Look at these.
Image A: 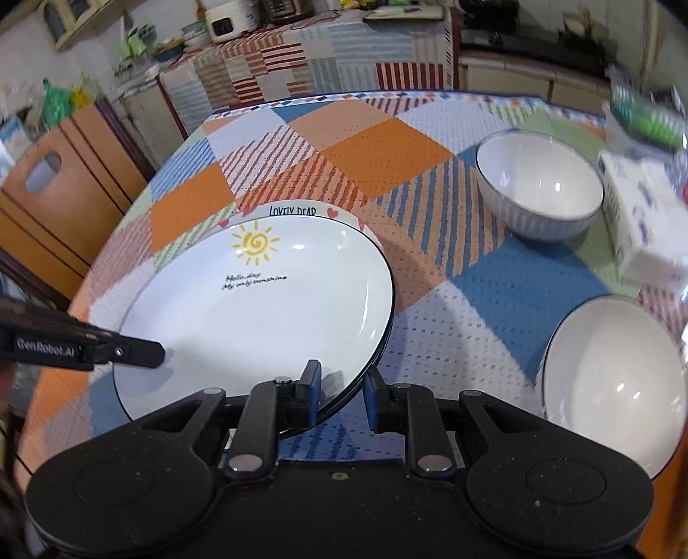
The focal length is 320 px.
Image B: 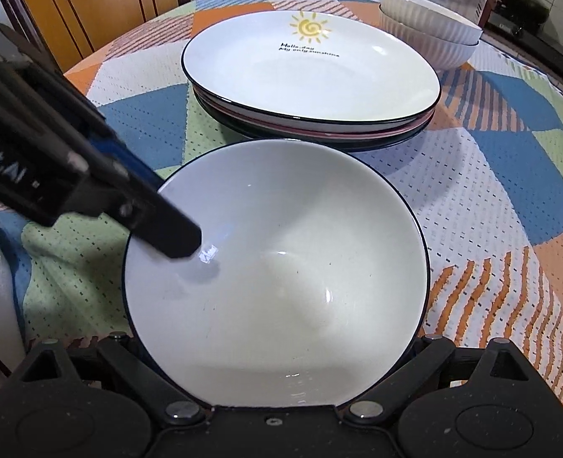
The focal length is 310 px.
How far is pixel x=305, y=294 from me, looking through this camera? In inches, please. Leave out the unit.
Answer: 6
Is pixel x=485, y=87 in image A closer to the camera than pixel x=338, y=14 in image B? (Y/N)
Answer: N.
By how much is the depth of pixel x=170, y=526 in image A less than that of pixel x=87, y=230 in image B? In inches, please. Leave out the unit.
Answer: 5
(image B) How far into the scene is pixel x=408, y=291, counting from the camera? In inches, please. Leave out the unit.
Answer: 4
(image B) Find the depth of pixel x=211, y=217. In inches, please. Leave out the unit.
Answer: 6
